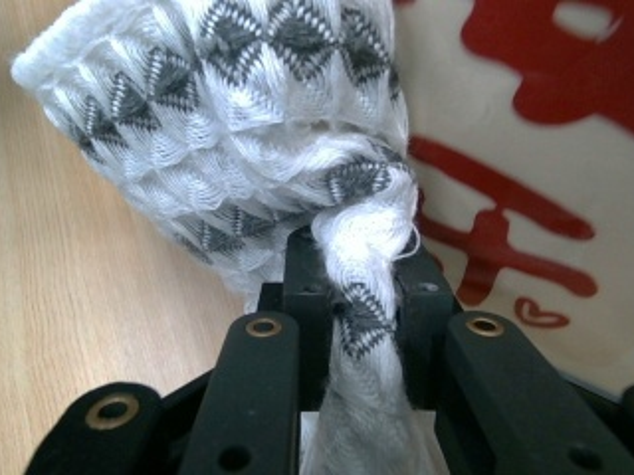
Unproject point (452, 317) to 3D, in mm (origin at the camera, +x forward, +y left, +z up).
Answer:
(74, -23, -14)

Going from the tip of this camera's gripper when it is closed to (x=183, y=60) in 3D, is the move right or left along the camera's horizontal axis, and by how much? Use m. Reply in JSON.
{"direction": "left", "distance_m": 0.034}

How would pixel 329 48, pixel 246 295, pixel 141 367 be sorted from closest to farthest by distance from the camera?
pixel 329 48, pixel 246 295, pixel 141 367

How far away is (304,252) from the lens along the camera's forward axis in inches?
3.58

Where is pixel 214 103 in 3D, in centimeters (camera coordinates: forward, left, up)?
(8.4, 2.0, 2.6)

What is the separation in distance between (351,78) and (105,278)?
0.136m

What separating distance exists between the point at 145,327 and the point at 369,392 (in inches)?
4.29

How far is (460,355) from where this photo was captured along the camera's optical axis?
6.6cm

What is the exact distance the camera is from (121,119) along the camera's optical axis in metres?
0.089

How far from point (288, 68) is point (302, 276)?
38mm

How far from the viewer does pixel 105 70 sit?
85 mm

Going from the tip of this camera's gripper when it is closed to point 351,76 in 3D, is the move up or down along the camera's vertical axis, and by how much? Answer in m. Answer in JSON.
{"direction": "up", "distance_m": 0.037}

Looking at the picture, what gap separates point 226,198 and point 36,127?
0.176 m

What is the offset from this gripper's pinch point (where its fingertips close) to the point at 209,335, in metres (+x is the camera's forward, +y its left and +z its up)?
(0.039, 0.046, -0.028)

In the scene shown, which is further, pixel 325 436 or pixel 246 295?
pixel 246 295

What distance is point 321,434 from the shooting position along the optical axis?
83 mm

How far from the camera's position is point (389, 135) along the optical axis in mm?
88

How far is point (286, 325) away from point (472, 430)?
3.2 cm

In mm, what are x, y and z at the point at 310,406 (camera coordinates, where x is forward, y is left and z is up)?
(81, 1, -32)

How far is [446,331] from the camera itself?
7.2 cm

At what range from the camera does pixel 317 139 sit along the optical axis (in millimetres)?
85

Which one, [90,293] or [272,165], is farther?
[90,293]

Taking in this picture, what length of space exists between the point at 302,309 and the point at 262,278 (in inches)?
1.60

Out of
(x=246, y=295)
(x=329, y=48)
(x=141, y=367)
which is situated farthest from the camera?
(x=141, y=367)

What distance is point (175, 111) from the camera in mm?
87

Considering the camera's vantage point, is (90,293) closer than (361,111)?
No

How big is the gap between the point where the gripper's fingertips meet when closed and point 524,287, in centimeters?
6.0
